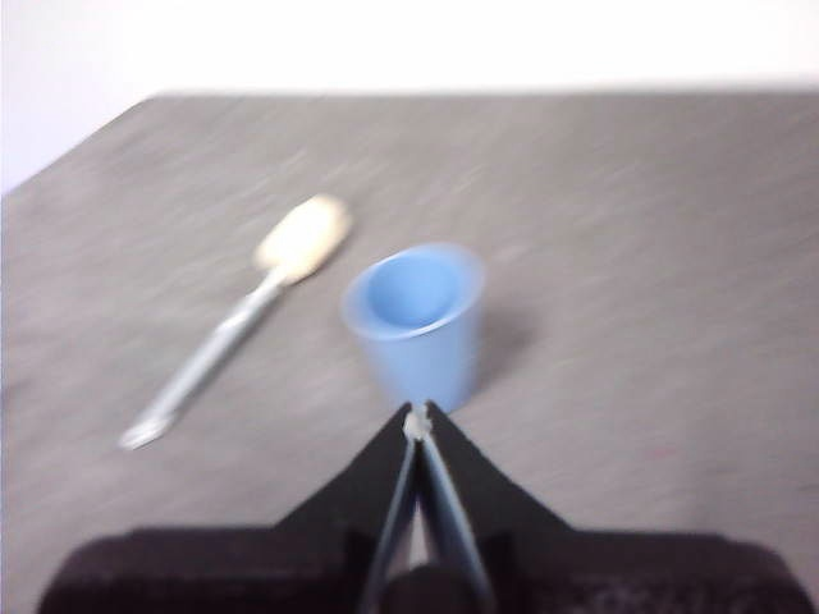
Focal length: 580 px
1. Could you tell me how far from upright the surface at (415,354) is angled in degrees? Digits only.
6
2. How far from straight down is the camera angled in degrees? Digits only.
47
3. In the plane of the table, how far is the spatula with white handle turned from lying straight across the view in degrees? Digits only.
58
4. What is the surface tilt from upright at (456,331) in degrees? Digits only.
8
